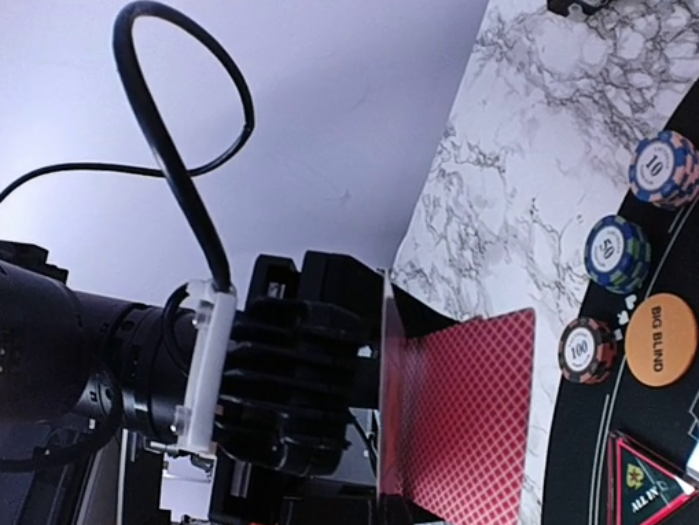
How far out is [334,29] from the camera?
54.7cm

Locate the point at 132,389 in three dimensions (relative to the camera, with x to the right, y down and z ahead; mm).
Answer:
(-83, 48, 164)

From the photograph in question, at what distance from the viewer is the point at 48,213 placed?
63.0cm

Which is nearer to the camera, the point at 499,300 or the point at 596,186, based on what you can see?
the point at 596,186

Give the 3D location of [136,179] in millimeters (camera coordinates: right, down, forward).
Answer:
(-303, -119, 623)

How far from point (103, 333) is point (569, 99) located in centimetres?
35.1

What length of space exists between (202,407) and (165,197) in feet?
2.007

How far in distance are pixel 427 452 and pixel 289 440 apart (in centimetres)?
8.6

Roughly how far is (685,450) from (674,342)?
0.180 feet

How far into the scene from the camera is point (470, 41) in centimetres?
56.9

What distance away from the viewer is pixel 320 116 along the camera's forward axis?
61.1 cm

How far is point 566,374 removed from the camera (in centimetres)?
26.0

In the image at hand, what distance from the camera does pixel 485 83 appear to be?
1.579 feet

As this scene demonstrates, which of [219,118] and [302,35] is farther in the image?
[219,118]

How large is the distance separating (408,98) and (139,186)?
15.56 inches

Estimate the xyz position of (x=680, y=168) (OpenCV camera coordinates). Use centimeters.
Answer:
(16.5, -4.9, 19.4)

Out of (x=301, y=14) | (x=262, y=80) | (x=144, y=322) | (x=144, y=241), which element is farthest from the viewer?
(x=144, y=241)

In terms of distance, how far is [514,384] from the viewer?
0.375ft

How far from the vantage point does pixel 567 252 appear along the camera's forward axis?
30.7 centimetres

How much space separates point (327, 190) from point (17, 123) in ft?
1.555

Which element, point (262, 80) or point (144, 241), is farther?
point (144, 241)

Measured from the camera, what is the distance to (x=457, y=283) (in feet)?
1.525

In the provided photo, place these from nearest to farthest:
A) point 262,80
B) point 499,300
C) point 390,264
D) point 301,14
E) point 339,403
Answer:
point 339,403, point 499,300, point 301,14, point 262,80, point 390,264
